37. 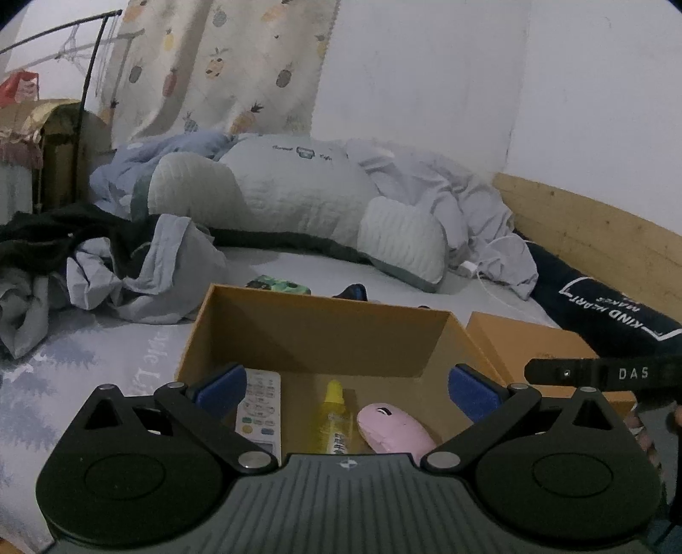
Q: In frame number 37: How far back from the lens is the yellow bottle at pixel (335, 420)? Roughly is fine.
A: 29 cm
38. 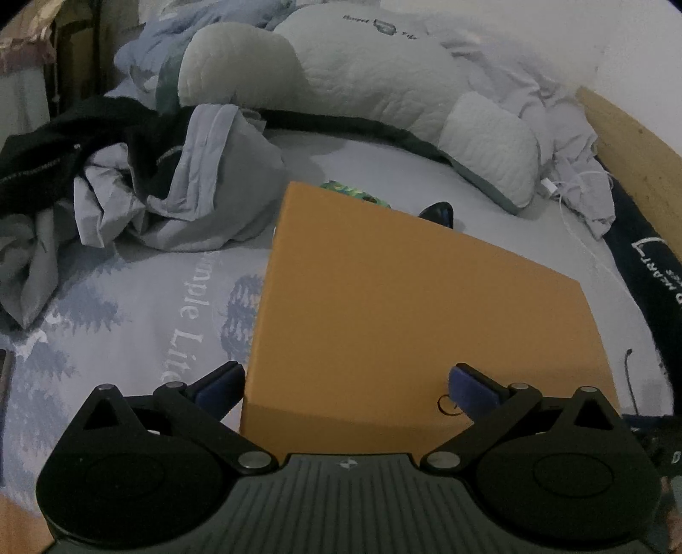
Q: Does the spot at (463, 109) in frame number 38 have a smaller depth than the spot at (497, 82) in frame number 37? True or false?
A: True
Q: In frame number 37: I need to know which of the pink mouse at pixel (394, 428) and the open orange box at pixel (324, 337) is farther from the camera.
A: The open orange box
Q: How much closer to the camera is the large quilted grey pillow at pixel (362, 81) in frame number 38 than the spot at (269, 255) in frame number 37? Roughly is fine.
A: 26 cm
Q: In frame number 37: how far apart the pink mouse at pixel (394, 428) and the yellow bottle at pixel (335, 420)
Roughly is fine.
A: 6 cm
